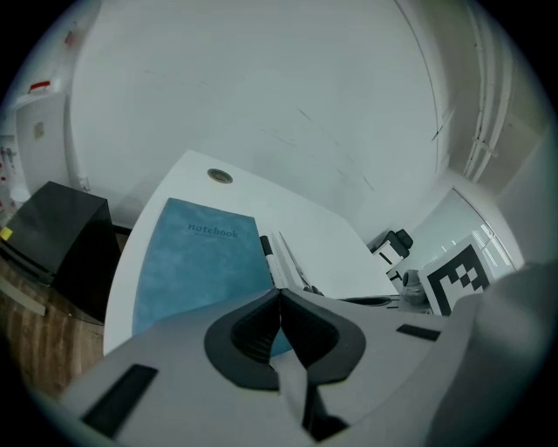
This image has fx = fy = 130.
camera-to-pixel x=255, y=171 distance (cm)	63.1
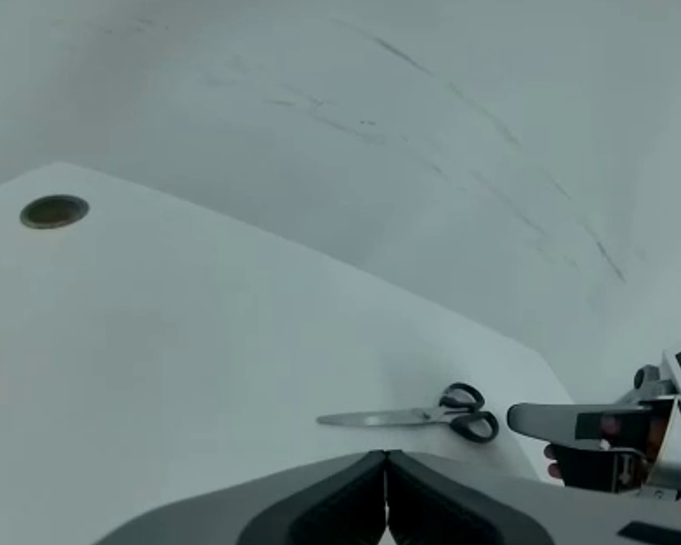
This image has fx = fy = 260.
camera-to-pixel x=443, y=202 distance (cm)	50.6
